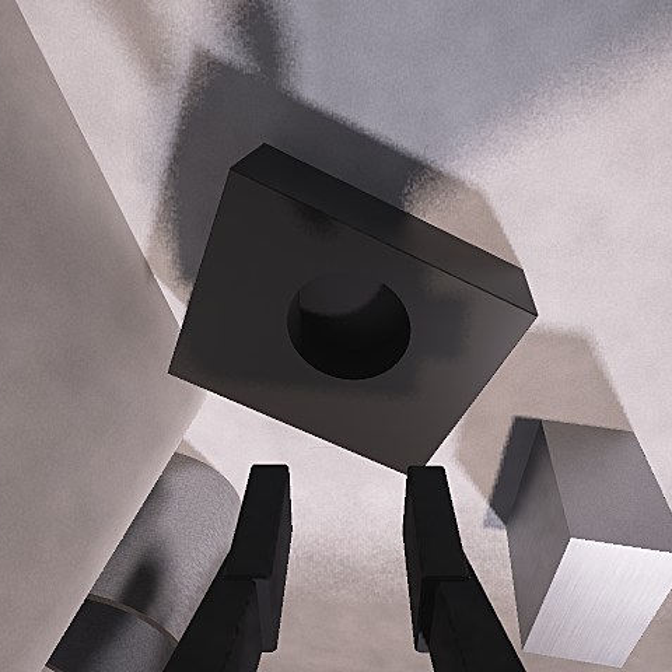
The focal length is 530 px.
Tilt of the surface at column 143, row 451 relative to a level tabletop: 90 degrees
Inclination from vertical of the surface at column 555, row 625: 90 degrees
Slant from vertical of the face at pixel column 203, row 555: 2 degrees
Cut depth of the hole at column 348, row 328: 2.0 cm
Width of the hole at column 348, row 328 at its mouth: 4.4 cm
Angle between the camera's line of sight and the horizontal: 57 degrees
